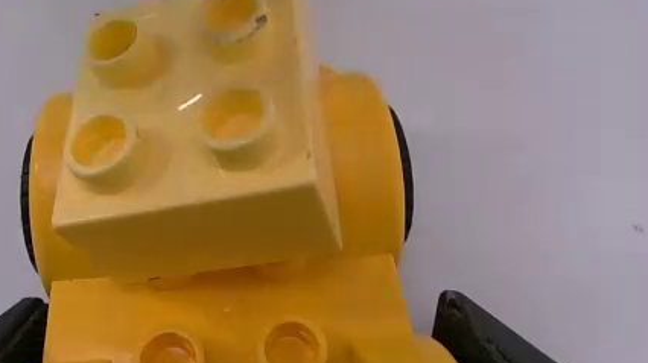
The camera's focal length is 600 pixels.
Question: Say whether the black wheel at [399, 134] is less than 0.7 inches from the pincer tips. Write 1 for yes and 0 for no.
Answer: 0

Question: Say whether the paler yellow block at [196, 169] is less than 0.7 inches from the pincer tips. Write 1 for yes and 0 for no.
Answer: 0

